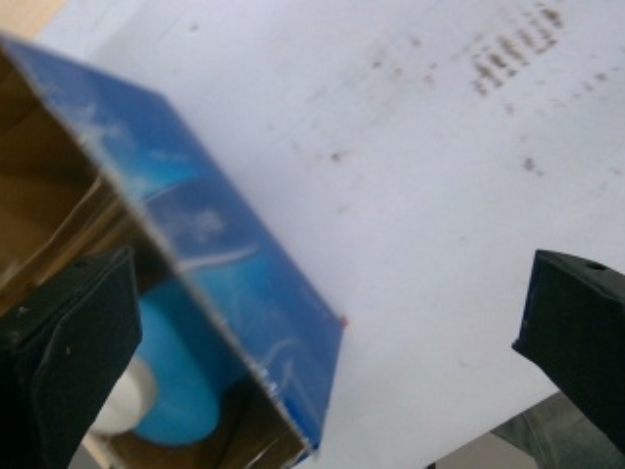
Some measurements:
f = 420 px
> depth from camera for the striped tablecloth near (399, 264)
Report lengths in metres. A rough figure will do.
I can't see the striped tablecloth here.
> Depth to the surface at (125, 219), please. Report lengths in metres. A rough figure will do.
The depth is 0.25 m.
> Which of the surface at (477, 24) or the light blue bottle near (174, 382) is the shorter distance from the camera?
The light blue bottle near (174, 382) is closer.
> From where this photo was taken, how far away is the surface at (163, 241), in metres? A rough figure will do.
Maybe 0.19 m.
